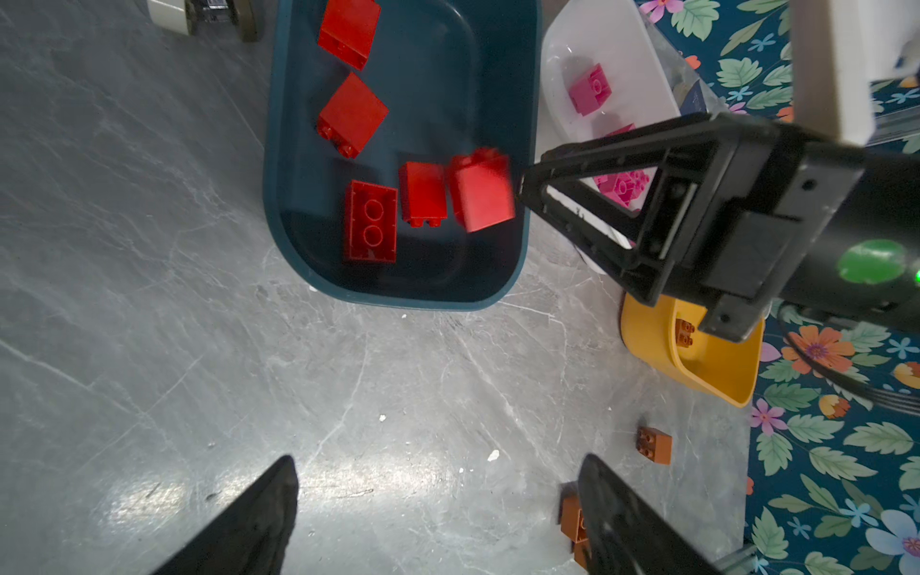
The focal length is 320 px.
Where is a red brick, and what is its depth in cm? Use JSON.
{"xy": [481, 191], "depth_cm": 20.3}
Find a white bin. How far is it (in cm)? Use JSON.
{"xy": [562, 60], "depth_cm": 33.0}
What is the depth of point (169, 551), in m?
0.179
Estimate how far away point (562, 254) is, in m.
0.339
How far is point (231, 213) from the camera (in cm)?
19.3
